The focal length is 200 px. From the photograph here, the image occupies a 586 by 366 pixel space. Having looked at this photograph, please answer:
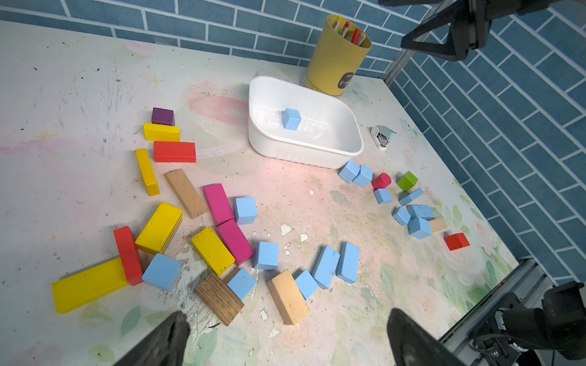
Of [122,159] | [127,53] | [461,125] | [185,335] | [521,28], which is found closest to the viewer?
[185,335]

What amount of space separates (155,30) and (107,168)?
32.8 cm

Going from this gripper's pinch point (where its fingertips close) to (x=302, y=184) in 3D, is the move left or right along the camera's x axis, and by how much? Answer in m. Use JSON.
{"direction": "right", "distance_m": 0.030}

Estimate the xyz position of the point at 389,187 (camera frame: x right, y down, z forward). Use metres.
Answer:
(0.254, -0.018, 0.502)

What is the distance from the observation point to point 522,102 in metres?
0.543

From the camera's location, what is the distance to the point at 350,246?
0.360m

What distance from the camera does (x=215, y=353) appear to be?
0.784 feet

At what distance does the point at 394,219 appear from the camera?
45.4cm

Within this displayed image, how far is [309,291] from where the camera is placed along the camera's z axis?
0.298m

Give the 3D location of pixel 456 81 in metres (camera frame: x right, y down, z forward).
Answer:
(0.547, -0.344, 0.660)

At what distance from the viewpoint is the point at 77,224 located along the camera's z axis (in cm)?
24.9

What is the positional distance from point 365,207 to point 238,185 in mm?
267

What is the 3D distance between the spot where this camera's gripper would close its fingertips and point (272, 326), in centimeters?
21.0

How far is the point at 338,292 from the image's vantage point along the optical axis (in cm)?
32.9

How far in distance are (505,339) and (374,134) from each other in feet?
1.574

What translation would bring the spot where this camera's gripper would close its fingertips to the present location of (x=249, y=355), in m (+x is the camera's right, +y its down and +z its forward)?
(-0.045, 0.131, 0.154)

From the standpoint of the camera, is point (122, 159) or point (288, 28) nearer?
point (122, 159)

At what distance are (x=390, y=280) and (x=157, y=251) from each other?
1.240ft

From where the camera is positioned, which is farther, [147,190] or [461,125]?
[461,125]

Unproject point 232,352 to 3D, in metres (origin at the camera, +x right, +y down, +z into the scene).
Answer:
(-0.064, 0.174, 0.245)

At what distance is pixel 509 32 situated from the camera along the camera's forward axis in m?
0.543

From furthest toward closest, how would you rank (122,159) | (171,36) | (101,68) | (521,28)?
1. (521,28)
2. (171,36)
3. (101,68)
4. (122,159)

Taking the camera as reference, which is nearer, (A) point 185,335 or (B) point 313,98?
(A) point 185,335

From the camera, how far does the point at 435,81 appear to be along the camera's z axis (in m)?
0.705

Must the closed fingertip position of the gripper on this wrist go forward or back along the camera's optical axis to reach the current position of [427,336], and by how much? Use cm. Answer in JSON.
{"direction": "back", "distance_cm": 2.0}

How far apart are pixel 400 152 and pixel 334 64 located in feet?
1.024

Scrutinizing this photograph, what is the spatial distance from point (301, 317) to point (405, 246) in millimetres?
287
